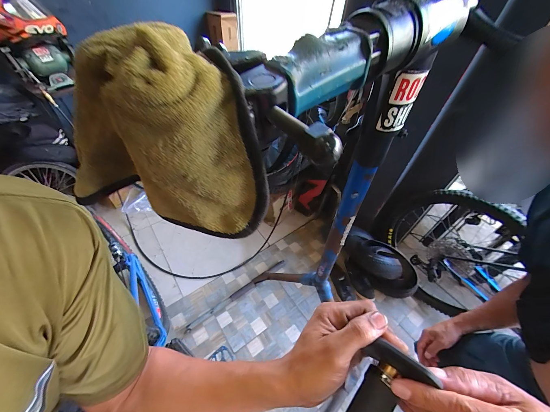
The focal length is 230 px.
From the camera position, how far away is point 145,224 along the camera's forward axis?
1.611 metres

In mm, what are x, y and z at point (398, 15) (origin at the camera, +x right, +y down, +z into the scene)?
(107, -166, 201)

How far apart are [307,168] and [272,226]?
0.519 metres

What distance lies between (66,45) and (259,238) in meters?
1.590

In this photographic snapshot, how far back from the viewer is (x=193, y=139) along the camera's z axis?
0.125 m

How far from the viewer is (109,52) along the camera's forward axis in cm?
12.9

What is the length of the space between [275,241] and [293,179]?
0.435 meters

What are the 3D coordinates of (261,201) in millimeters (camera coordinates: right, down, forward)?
(-9, -3, 157)

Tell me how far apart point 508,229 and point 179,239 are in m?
2.040

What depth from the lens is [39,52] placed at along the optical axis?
1.182 metres

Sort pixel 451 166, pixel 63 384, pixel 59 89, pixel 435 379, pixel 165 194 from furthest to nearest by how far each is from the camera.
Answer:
1. pixel 59 89
2. pixel 451 166
3. pixel 63 384
4. pixel 435 379
5. pixel 165 194

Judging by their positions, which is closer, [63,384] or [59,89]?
[63,384]

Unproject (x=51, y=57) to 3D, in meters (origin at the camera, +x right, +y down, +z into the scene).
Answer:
(-1.178, -0.783, 1.224)

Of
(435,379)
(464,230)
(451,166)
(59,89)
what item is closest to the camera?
(435,379)

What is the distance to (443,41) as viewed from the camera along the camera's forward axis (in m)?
0.236

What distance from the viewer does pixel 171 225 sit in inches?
68.18

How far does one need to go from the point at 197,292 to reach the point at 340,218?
112.4 centimetres

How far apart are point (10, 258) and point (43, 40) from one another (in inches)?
69.72

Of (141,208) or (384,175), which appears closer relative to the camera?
(384,175)

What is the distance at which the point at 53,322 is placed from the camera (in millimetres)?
194

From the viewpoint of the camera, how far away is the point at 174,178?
0.138m

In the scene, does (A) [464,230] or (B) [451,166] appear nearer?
(B) [451,166]

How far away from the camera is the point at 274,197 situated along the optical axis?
1.517 meters
